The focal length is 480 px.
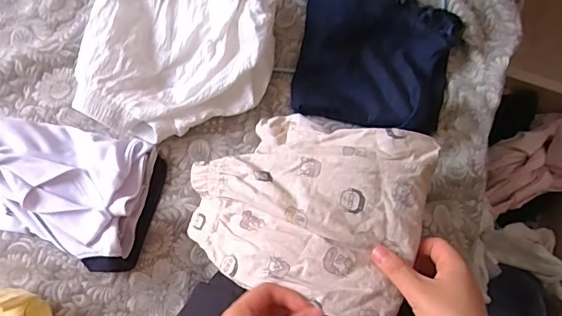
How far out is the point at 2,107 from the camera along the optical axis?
1.928 ft

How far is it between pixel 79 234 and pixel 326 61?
1.235 feet

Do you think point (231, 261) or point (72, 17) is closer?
point (231, 261)

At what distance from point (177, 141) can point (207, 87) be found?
0.078 meters

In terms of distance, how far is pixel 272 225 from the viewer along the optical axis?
17.75 inches

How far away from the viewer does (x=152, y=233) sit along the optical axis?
56.6 cm

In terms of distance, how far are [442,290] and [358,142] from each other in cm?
15.7

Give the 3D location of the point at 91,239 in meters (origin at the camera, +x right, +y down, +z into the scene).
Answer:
(-0.211, 0.090, 0.511)

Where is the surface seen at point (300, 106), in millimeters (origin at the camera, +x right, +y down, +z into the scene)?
(24, -65, 618)

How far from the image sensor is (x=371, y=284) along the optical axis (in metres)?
0.423

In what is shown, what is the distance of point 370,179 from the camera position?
17.67 inches

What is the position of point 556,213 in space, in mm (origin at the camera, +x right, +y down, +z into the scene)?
(555, 115, 996)

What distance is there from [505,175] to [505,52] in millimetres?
331

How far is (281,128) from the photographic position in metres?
0.544

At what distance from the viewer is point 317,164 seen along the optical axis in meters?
0.465

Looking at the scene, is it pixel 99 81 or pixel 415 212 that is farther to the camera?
pixel 99 81

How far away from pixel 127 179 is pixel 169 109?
3.82 inches

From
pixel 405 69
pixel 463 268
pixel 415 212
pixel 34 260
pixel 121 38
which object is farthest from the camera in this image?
pixel 405 69

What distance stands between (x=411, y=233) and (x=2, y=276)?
0.457 meters

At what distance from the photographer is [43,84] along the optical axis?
596mm

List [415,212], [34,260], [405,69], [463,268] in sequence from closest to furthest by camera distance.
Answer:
[463,268], [415,212], [34,260], [405,69]

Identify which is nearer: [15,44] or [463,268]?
[463,268]

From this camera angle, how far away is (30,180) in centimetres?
53.5
